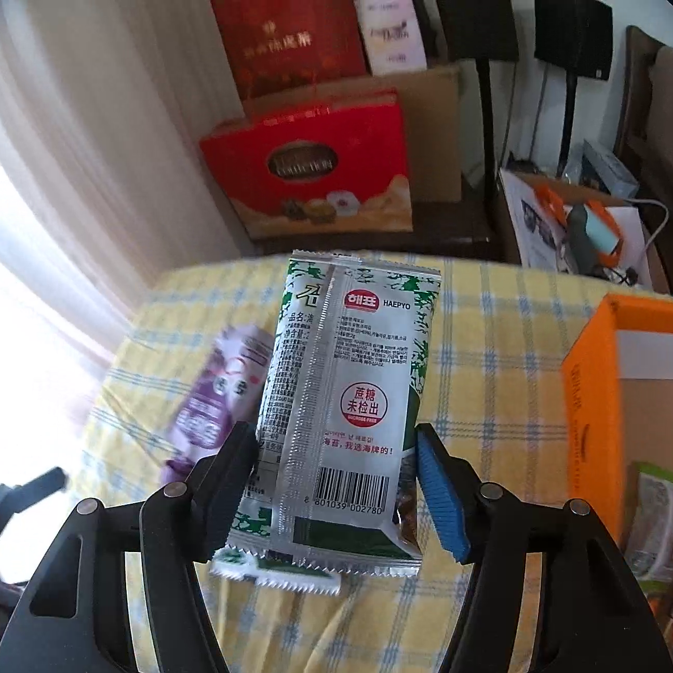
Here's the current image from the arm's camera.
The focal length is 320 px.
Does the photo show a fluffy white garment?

Nope

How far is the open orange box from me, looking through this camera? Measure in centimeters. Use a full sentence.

The distance from the camera to the open orange box is 11 centimetres.

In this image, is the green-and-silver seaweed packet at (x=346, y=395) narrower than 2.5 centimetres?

Nope

